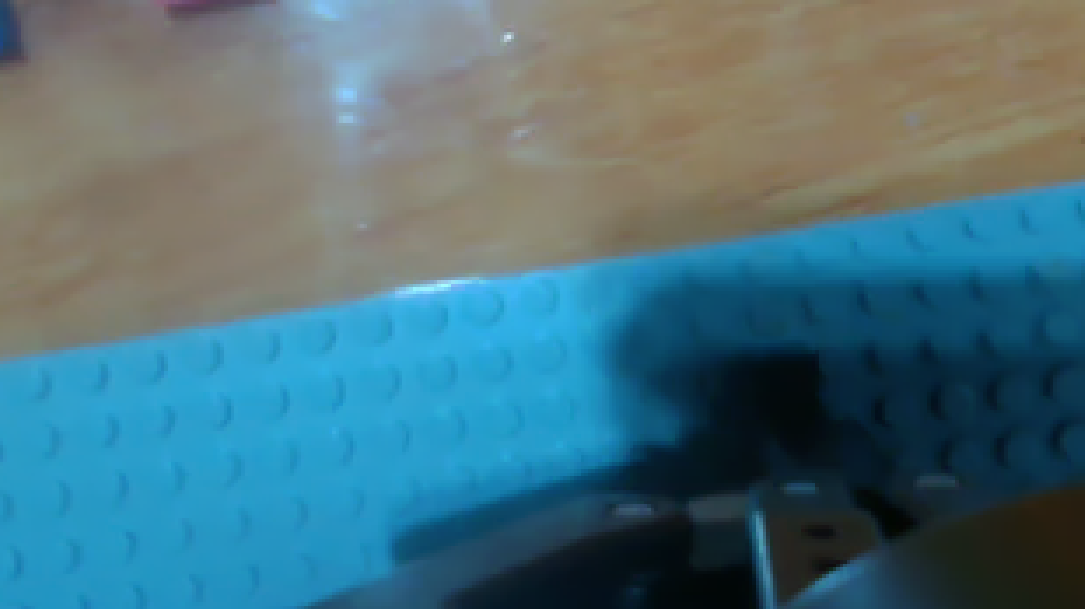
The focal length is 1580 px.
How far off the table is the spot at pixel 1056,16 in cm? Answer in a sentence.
It's 0.0 cm up.
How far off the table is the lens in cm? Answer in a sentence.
The camera is at 22.6 cm.
